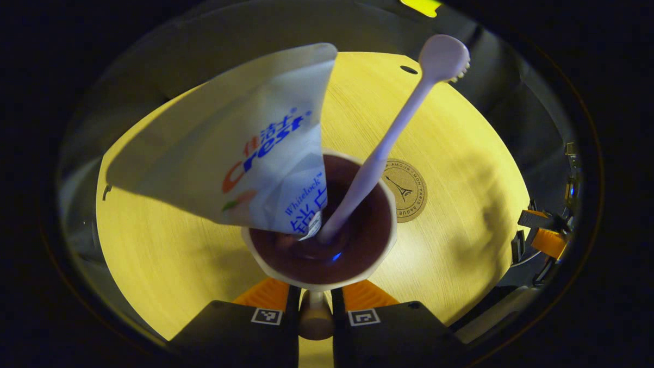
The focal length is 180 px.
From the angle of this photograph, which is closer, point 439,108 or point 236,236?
point 236,236

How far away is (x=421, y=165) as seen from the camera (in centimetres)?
23.6

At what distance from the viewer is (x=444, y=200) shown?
0.218m

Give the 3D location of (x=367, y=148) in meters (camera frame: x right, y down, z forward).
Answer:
(0.057, -0.057, 0.238)

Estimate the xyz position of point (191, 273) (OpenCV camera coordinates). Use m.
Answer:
(-0.178, 0.133, 0.148)

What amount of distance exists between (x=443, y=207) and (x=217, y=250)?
1.033ft

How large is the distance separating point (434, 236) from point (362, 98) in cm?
28.2

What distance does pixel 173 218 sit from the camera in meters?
0.170

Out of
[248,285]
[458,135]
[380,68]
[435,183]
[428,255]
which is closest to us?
[248,285]

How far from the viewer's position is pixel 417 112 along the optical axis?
0.281 metres

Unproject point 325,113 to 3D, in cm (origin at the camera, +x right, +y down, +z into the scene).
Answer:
(-0.1, -12.5, 25.4)

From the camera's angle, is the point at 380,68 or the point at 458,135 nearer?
the point at 458,135

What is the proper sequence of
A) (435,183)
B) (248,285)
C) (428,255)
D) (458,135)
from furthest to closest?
(458,135), (435,183), (428,255), (248,285)

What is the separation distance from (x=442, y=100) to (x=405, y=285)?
0.450 m

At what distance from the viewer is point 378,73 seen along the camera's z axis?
0.321 m

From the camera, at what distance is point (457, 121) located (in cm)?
29.0

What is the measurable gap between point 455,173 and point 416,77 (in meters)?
0.333

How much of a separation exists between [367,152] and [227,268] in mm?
252

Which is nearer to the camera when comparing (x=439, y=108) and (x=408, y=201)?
(x=408, y=201)

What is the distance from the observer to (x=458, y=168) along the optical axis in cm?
24.1

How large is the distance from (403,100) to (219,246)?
416 millimetres

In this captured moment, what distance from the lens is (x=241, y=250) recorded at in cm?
17.1

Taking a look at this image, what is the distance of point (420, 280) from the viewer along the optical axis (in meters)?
0.174
